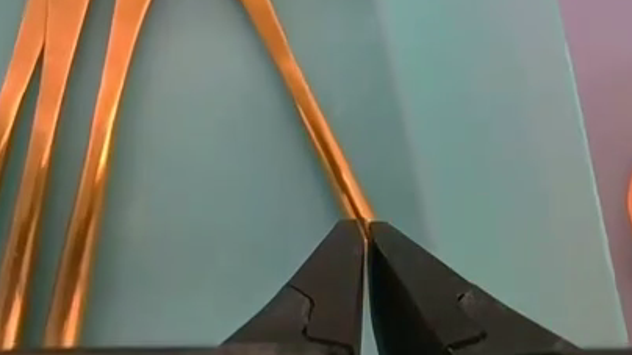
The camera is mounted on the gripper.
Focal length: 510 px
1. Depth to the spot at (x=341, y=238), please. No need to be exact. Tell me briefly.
Looks like 10 centimetres.
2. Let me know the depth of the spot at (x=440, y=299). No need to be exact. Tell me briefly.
Depth: 7 centimetres.
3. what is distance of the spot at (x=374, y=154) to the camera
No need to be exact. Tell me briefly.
Around 16 centimetres.
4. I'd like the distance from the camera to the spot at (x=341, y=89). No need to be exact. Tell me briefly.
Roughly 16 centimetres from the viewpoint.
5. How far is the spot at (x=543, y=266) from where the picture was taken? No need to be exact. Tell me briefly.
The depth is 17 centimetres.
